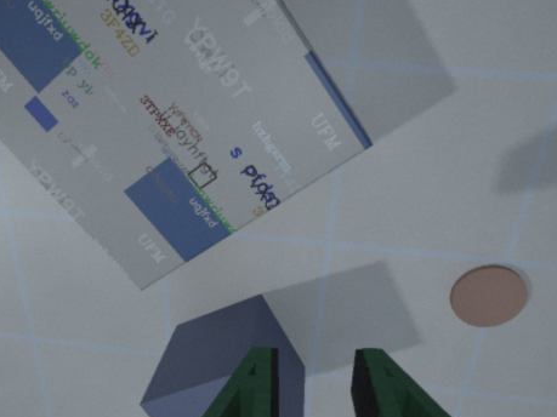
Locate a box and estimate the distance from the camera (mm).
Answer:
(151,108), 107 mm

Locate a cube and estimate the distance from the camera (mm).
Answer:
(215, 359), 132 mm

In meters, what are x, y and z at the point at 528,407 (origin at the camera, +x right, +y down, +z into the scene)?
(0.098, 0.079, 0.166)

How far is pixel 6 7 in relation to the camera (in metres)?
0.10

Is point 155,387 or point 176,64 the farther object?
point 155,387

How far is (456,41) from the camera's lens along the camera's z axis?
0.12 meters

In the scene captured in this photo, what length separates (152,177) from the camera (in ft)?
0.38

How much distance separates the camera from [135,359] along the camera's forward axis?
6.86 inches

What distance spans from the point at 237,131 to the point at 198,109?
1.1 centimetres

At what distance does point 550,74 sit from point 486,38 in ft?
0.07

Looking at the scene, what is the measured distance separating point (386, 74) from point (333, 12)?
23mm

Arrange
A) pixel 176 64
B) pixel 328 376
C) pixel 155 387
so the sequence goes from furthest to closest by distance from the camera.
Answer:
pixel 328 376 → pixel 155 387 → pixel 176 64

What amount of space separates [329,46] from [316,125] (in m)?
0.03

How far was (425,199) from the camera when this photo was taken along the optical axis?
136 millimetres

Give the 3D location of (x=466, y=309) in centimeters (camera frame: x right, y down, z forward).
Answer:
(6.6, 3.6, 14.9)

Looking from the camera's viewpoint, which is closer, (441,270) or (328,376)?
(441,270)

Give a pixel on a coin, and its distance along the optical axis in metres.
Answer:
(488, 296), 0.146 metres

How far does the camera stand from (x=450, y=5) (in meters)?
0.11

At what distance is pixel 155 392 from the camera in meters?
0.13

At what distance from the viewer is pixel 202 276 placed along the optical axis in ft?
0.51
